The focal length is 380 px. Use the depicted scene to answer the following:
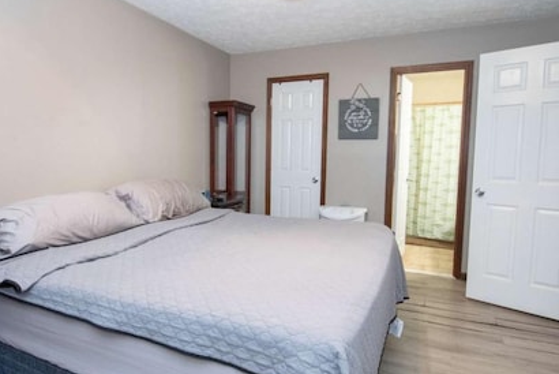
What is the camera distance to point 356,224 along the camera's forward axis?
117 inches

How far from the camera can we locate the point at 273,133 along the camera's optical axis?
15.4 feet

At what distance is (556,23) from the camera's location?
12.4 ft

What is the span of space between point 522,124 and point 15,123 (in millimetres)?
3766

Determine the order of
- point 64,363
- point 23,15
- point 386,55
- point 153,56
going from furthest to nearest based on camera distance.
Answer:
point 386,55 → point 153,56 → point 23,15 → point 64,363

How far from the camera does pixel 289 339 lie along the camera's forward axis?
3.97 ft

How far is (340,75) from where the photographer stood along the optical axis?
14.3 feet

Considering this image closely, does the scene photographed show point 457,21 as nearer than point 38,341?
No

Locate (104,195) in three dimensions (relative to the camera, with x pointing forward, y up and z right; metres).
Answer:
(2.43, -0.06, -1.20)

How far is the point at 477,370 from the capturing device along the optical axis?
2.45 m

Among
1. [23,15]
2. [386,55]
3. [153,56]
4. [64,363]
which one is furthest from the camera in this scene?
[386,55]

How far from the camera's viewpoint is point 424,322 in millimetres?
3070

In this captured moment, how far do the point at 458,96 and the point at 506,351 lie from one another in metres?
3.76

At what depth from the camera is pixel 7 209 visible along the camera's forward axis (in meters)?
1.85

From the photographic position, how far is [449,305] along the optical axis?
136 inches

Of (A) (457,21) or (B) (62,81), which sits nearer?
(B) (62,81)

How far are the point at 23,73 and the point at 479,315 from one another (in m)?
3.78

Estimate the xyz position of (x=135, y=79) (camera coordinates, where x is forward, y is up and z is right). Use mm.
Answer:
(3103, 928, -1256)

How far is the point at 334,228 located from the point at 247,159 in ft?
7.04

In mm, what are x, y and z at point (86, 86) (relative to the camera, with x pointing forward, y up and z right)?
(2612, 744, -1438)

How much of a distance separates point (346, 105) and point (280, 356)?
11.6 feet

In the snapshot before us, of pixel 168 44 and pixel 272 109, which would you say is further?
pixel 272 109

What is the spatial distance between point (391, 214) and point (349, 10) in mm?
2175
